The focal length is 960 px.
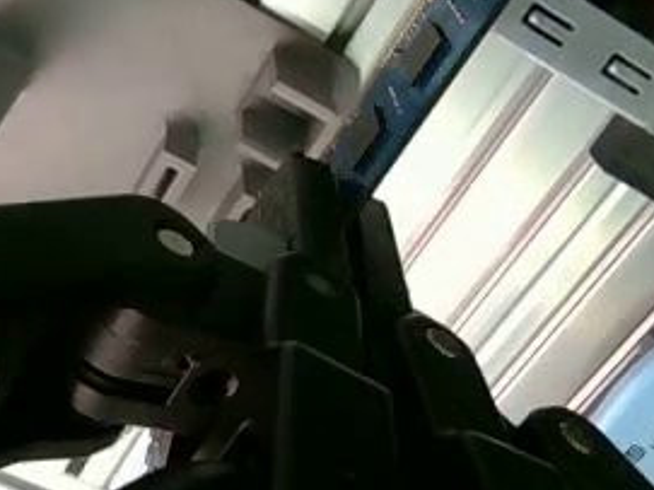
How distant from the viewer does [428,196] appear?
0.419 m

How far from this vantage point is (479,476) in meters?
0.096

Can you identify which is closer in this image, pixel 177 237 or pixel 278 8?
pixel 177 237

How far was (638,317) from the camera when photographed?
454 millimetres

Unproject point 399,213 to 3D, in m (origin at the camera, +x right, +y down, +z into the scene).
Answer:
(0.031, -0.013, 0.422)

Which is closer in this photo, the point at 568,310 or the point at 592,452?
the point at 592,452

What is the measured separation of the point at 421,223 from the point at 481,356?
0.259 feet

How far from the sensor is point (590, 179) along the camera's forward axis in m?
0.420

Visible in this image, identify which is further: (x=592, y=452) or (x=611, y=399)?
(x=611, y=399)

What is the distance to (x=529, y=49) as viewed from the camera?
21.3cm

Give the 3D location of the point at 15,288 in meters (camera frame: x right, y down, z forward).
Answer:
(-0.030, 0.004, 0.091)

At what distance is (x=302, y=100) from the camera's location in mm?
349

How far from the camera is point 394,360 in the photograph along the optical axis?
123mm

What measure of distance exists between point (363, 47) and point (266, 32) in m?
0.039

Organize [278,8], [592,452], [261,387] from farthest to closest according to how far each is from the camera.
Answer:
[278,8], [592,452], [261,387]

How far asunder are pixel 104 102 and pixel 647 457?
29.3 centimetres

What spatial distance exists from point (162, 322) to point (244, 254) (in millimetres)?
26

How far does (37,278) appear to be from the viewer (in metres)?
0.094

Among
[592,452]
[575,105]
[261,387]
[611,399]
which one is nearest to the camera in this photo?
[261,387]

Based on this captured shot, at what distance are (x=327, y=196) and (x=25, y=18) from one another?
258mm

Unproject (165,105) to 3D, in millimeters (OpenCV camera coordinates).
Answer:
(-66, -56, 385)

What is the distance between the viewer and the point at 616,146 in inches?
10.42

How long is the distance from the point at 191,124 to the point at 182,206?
3.6cm
